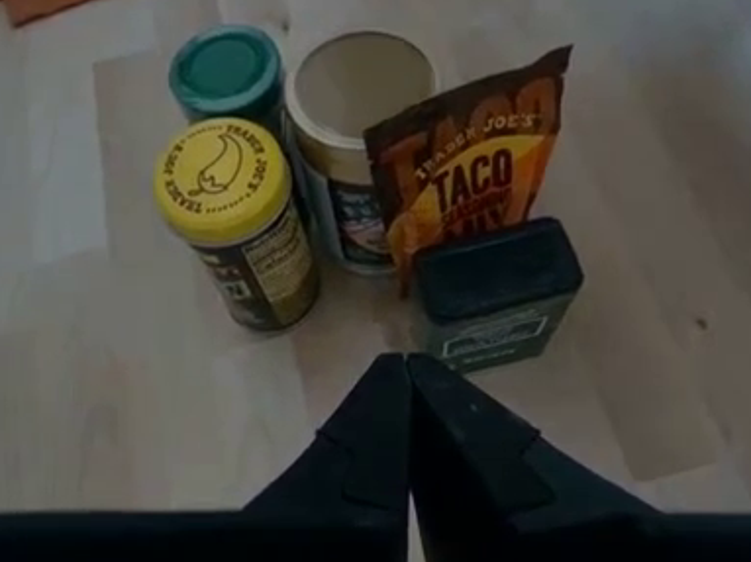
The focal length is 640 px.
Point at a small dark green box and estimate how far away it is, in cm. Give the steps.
Position in the image: (500, 279)
Endpoints: (422, 318), (581, 274)
Apparent span = √((581 − 422)² + (318 − 274)²) = 165 px
Real span ≈ 6.0 cm
Distance from the camera = focal length × real span ÷ apparent span = 640 × 6.0 ÷ 165 = 23.3 cm
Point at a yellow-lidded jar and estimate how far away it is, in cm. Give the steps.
Position in the image: (220, 173)
Endpoints: (198, 254), (291, 192)
Apparent span = √((291 − 198)² + (254 − 192)²) = 112 px
Real span ≈ 4.2 cm
Distance from the camera = focal length × real span ÷ apparent span = 640 × 4.2 ÷ 112 = 24.0 cm
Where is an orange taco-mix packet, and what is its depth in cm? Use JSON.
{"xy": [461, 151], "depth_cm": 23.9}
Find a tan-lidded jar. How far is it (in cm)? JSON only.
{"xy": [365, 75], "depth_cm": 24.0}
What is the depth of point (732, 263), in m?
0.311
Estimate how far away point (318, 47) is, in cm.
24.4
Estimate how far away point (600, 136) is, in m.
0.349
